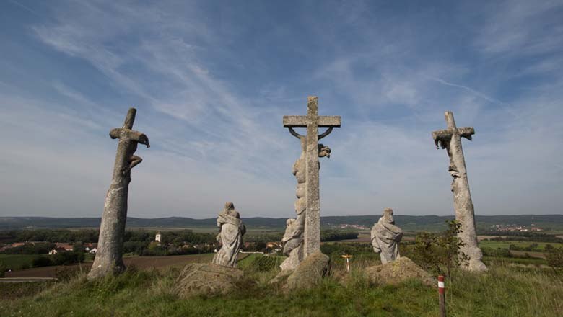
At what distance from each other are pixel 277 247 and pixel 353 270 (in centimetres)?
478

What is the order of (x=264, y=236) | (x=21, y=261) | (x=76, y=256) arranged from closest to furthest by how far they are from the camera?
1. (x=76, y=256)
2. (x=21, y=261)
3. (x=264, y=236)

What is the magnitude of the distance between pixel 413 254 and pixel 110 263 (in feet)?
30.0

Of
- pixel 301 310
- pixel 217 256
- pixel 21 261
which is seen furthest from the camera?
pixel 21 261

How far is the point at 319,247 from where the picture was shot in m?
9.40

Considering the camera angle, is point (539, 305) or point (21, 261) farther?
point (21, 261)

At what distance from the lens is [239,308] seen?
586 centimetres

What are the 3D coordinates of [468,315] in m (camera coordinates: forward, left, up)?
(5.14, -3.39, -2.86)

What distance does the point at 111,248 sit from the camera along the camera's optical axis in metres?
8.51

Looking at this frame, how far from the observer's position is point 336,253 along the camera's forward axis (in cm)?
1346

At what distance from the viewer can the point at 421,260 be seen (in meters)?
8.83

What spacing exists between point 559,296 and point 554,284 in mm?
1485

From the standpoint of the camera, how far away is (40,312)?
6191mm

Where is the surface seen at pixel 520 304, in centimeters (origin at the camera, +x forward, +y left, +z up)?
(591, -500, -305)

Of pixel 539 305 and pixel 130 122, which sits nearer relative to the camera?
pixel 539 305

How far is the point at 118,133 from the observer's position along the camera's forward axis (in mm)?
9461

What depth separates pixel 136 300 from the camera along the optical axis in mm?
6594

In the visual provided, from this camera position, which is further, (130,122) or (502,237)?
(502,237)

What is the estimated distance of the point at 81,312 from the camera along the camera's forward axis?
6156 millimetres

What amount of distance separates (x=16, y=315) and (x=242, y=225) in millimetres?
5683

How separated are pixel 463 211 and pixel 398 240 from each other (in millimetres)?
2686

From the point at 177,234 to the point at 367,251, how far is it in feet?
43.3

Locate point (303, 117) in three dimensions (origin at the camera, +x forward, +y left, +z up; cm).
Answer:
(1055, -82, 152)
